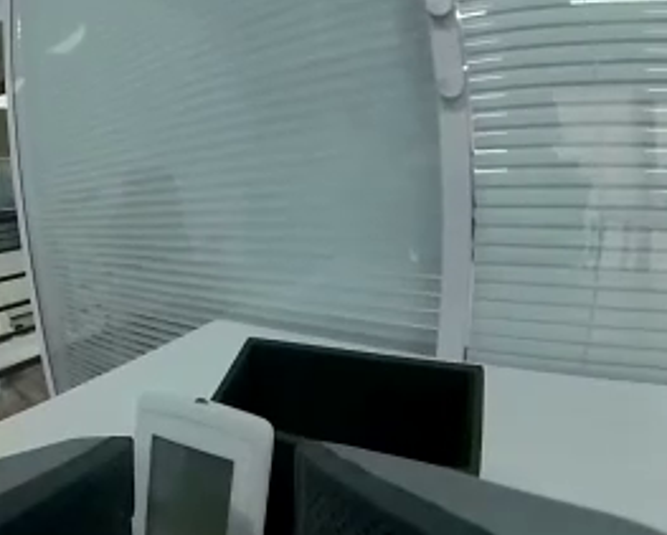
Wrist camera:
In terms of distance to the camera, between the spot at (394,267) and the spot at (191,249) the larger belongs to the spot at (191,249).
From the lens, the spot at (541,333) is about 0.465 m away.
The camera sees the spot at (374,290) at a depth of 0.530 m.
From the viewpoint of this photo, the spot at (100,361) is 0.836 m away.
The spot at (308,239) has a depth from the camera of 0.546 m.
